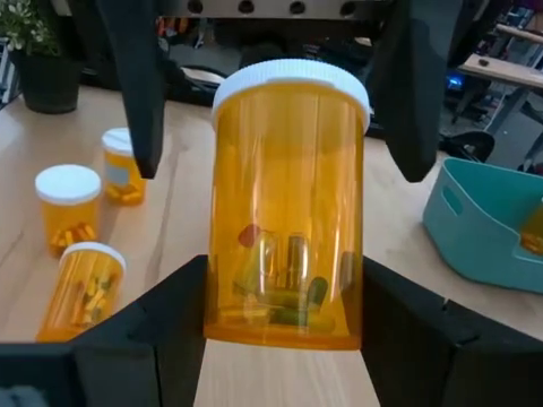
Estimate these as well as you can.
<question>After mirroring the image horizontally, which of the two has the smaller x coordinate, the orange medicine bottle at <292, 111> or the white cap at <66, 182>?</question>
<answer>the orange medicine bottle</answer>
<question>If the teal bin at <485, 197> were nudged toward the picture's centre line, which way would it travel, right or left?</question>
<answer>left</answer>
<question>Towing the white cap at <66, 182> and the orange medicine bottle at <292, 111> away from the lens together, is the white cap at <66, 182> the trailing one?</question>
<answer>no</answer>
